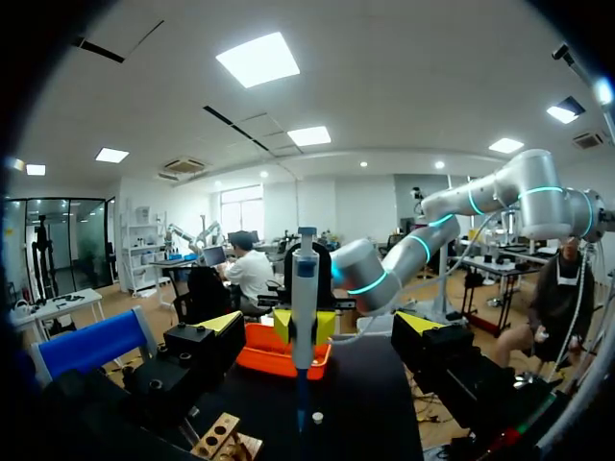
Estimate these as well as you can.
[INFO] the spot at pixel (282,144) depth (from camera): 323 centimeters.
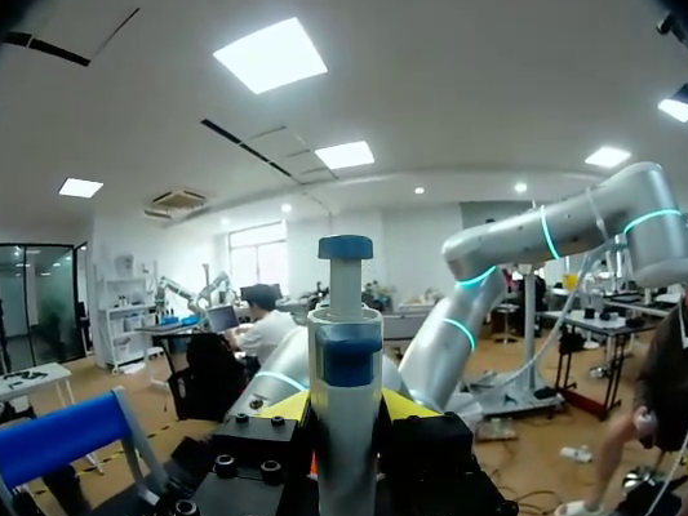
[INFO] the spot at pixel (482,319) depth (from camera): 44 centimeters.
